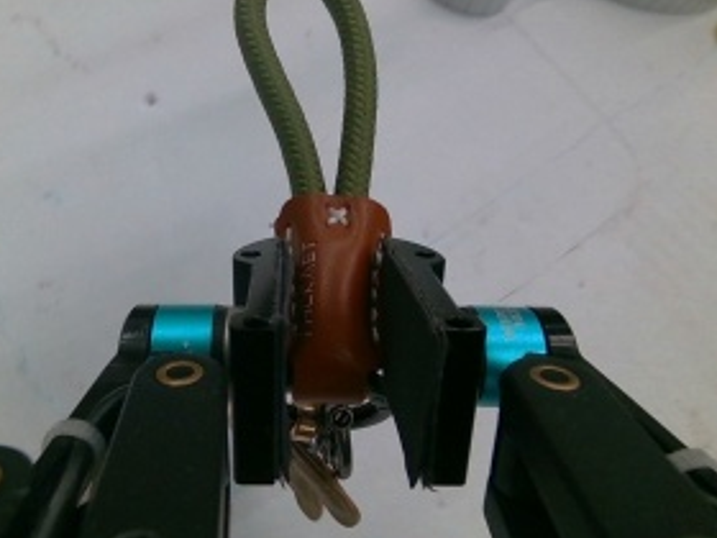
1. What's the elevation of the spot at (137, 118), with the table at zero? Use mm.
0 millimeters
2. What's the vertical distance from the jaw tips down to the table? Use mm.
92 millimeters
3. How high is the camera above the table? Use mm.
196 millimeters
